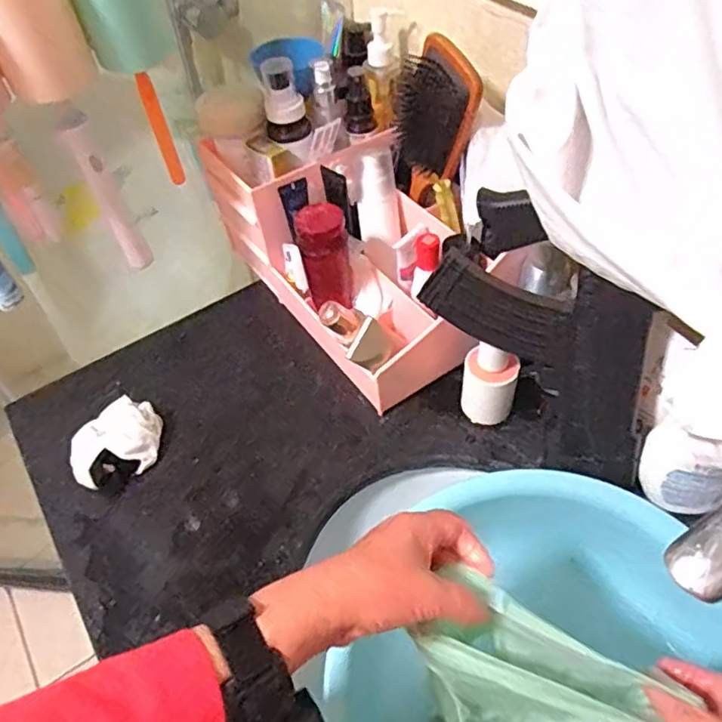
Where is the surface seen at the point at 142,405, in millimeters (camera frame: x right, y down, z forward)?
(-222, 45, 611)

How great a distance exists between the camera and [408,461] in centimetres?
59.5

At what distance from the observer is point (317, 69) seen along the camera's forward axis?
0.618 m

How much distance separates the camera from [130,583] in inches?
21.06

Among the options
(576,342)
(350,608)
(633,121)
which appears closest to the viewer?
(350,608)

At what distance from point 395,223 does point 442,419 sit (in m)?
0.218

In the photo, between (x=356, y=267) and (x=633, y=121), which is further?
(x=356, y=267)

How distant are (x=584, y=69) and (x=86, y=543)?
55.8 centimetres

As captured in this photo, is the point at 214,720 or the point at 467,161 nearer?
the point at 214,720

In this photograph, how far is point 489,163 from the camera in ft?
1.764

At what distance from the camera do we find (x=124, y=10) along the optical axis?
46.6 centimetres

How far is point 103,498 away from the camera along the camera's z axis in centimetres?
58.8

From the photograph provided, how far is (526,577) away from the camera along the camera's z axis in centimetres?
58.6

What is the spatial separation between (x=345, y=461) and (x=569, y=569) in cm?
23.9

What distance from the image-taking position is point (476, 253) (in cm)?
56.1

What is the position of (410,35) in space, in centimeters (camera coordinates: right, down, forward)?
(5.3, -35.2, 65.1)

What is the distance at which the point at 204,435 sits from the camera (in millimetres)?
625

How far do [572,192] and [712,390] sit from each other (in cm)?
15.5

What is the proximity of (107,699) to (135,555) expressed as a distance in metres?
0.302

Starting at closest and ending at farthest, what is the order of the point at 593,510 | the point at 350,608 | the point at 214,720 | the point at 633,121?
1. the point at 214,720
2. the point at 350,608
3. the point at 633,121
4. the point at 593,510

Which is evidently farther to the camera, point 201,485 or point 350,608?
point 201,485

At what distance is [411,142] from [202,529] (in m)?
0.423

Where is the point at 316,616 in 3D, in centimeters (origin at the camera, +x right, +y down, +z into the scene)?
(-2.4, 13.4, 31.7)
